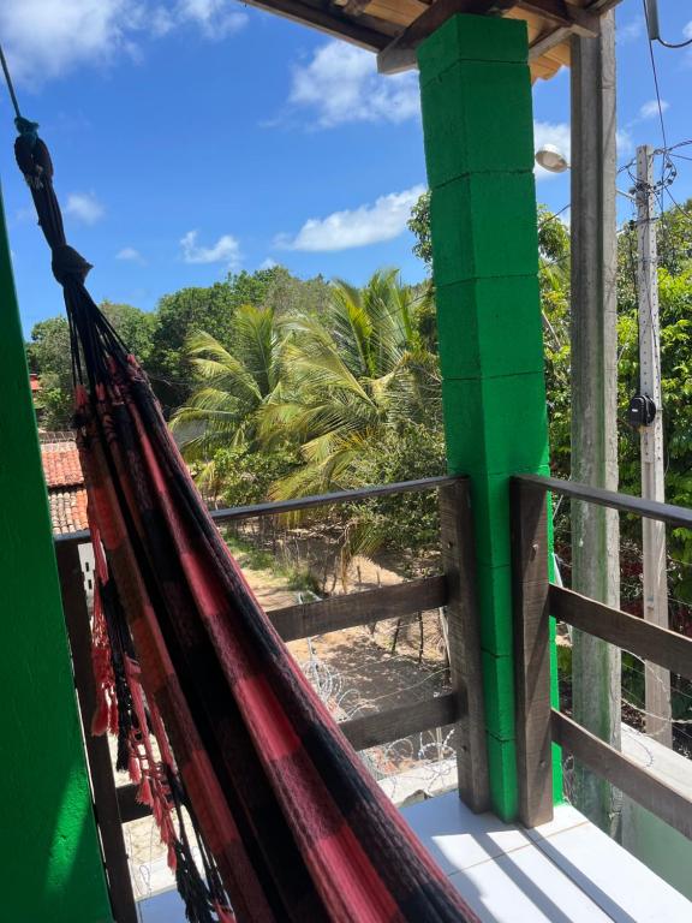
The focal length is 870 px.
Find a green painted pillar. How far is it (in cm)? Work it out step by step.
Pixel: (484, 316)
Opposite edges: (472, 16), (508, 815)
Apparent size = sqrt((508 - 472)^2 + (815 - 16)^2) = 800 px
Actual size: about 210.2 cm
Distance = focal length * actual size / apparent size = 870 * 210.2 / 800 = 228.6 cm
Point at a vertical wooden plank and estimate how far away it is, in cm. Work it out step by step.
Pixel: (531, 651)
Opposite edges: (526, 486), (536, 825)
Apparent size = sqrt((536 - 526)^2 + (825 - 486)^2) = 339 px
Actual size: about 91.6 cm
Distance = focal length * actual size / apparent size = 870 * 91.6 / 339 = 235.1 cm
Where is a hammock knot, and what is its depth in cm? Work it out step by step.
Pixel: (33, 156)
Opposite edges: (23, 119), (41, 186)
Apparent size = sqrt((41 - 23)^2 + (186 - 119)^2) = 69 px
Actual size: about 14.1 cm
Distance = focal length * actual size / apparent size = 870 * 14.1 / 69 = 177.8 cm
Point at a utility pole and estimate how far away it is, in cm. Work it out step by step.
Pixel: (595, 402)
Opposite edges: (595, 822), (601, 23)
Apparent size = sqrt((601 - 595)^2 + (822 - 23)^2) = 799 px
Actual size: about 360.1 cm
Distance = focal length * actual size / apparent size = 870 * 360.1 / 799 = 392.1 cm
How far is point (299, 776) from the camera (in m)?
1.539
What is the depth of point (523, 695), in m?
2.366
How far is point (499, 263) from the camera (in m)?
2.274
